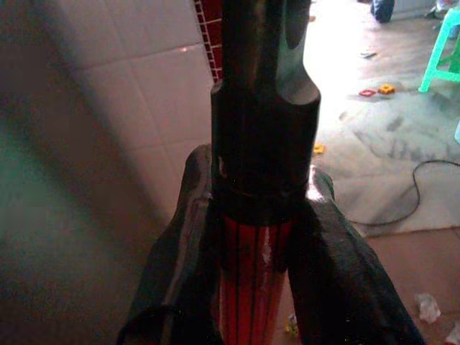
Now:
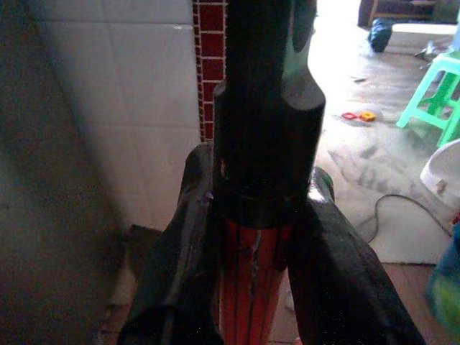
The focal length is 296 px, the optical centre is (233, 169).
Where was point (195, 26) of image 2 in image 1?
[205, 43]
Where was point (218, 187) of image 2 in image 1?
on the gripper
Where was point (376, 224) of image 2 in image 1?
[417, 193]
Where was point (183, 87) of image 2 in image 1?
[205, 99]
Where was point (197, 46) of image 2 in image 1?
[210, 60]
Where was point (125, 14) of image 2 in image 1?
[143, 48]
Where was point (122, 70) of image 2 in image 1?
[148, 96]
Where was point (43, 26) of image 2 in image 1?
[77, 74]
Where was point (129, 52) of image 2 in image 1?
[151, 80]
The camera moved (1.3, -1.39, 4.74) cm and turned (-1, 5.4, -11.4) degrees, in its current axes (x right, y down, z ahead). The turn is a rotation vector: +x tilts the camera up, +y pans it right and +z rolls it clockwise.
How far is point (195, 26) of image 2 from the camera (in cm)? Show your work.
In image 1: (205, 43)
Lens distortion: small
Corrected for the turn = (205, 43) rotated by (1, -5.4, 11.4) degrees = (203, 30)
Disparity in x = 203 − 195 = 8 px, too small to triangulate
Depth by eye ≈ 58.6 cm
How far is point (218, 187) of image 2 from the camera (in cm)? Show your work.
In image 1: it moves with the camera, so can't triangulate
Depth by eye ≈ 6.9 cm
